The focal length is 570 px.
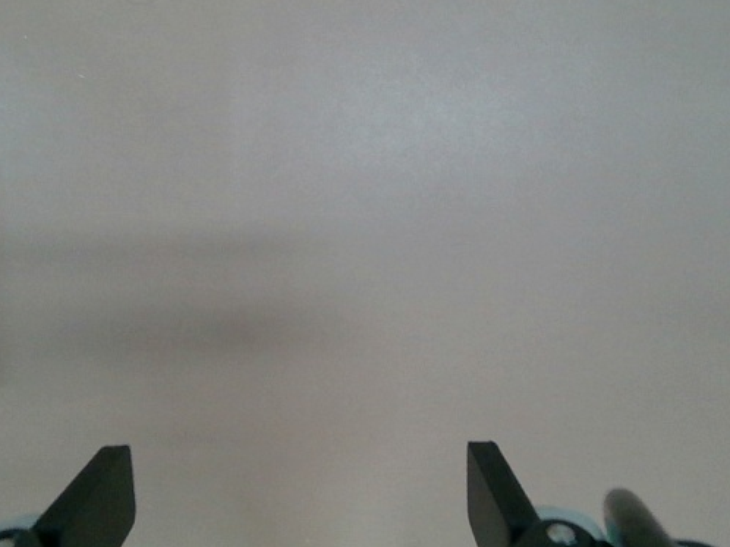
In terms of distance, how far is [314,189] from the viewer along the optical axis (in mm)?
594

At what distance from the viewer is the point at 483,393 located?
64.9cm

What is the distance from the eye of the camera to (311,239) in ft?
1.981

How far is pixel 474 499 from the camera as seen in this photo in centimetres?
14.5

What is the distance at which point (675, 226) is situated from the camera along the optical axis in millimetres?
626

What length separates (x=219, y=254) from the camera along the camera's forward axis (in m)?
0.601

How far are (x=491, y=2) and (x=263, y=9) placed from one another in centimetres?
23.3

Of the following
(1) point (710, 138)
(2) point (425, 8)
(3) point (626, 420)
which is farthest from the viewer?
(3) point (626, 420)

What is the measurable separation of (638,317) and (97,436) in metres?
0.619

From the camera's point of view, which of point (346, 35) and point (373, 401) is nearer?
point (346, 35)

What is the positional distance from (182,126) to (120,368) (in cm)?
27.3

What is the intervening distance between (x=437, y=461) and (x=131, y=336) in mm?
371

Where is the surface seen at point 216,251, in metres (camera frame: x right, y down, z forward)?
(-0.159, -0.024, 0.600)

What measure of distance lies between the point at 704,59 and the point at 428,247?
347mm

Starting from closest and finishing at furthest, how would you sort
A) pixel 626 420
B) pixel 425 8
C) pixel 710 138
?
pixel 425 8 < pixel 710 138 < pixel 626 420

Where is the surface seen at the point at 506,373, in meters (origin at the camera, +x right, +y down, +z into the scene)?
(0.157, 0.111, 0.646)

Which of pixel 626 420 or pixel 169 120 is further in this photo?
pixel 626 420

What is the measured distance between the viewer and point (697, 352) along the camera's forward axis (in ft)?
2.151

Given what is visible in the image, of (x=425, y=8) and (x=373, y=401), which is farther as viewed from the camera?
(x=373, y=401)

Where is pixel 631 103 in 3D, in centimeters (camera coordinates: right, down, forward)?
(27.9, -17.9, 59.8)

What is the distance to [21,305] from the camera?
598 millimetres

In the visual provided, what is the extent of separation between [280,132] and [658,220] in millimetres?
417

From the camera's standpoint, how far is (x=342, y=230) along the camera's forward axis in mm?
604
